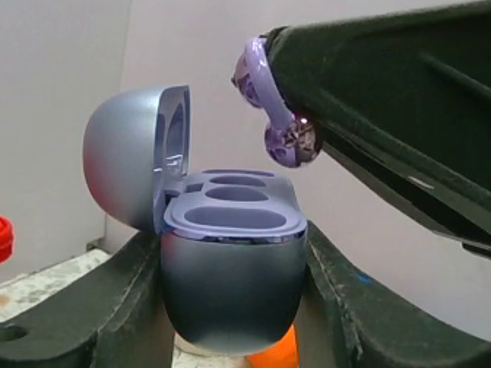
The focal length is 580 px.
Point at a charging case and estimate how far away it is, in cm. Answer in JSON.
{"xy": [231, 272], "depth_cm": 9.6}
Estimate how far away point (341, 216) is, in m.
0.78
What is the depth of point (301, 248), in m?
0.10
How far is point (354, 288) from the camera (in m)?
0.10
